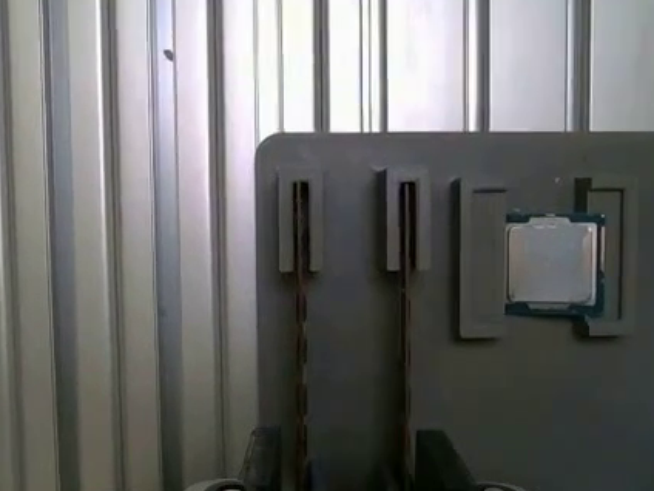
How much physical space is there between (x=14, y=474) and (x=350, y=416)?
0.437ft

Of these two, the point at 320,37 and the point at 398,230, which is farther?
the point at 320,37

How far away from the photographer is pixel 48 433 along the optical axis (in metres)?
0.230

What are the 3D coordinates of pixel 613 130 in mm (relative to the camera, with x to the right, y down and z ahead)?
(110, -44, 237)

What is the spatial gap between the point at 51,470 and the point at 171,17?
180 millimetres

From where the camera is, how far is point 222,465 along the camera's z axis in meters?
0.233

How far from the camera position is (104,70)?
0.227 m

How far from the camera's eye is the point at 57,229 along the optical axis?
0.747 feet

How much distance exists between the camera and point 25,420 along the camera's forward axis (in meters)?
0.229

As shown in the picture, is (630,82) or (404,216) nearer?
(404,216)

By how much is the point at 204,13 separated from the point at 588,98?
0.490 ft

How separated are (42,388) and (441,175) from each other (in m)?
0.172

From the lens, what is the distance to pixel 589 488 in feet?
0.773

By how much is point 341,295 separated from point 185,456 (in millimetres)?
88

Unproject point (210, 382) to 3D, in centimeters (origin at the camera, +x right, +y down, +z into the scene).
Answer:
(-4.5, 5.3, 23.3)

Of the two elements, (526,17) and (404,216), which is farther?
(526,17)

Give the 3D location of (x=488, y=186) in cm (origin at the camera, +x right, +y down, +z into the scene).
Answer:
(5.7, -2.1, 21.9)

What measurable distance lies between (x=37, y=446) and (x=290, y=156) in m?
0.149

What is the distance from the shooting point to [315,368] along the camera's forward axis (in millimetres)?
228

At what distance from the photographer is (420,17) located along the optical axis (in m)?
0.232

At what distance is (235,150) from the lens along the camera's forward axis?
0.230 meters
